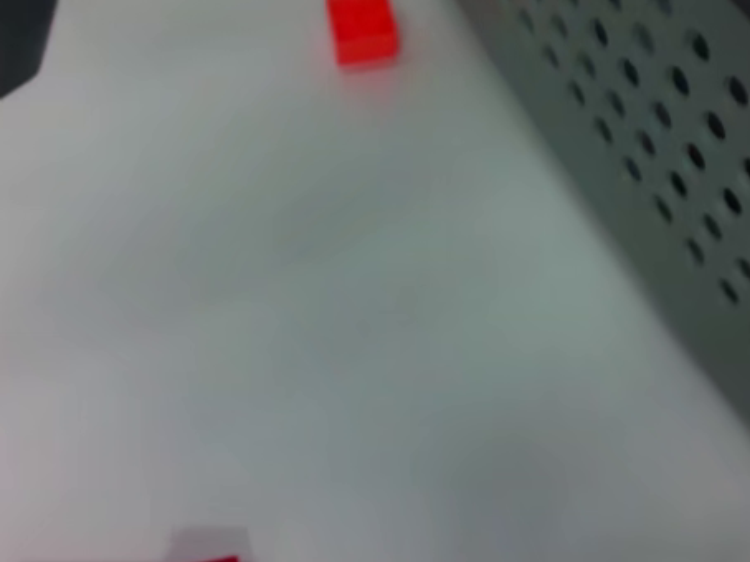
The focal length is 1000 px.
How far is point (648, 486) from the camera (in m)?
0.211
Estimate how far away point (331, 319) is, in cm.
22.3
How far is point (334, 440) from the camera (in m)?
0.213
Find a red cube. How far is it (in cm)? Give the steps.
Location: (359, 25)
Edges: (331, 33), (396, 23)
Apparent size = sqrt((396 - 331)^2 + (33 - 23)^2) = 66 px
Physical size ≈ 1.6 cm
Distance from the camera = focal length * physical size / apparent size = 1000 * 1.6 / 66 = 24.2 cm
